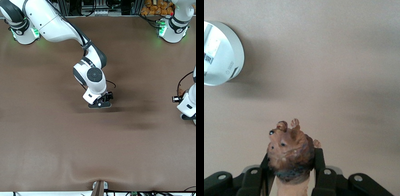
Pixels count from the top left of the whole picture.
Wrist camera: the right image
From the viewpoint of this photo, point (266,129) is 16in away.
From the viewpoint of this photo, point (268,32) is 13in away.
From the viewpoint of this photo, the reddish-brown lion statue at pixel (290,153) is 4in away.
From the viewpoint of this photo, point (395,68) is 12in away.
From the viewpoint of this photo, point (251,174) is 4in away.
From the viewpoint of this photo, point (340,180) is 5in away.
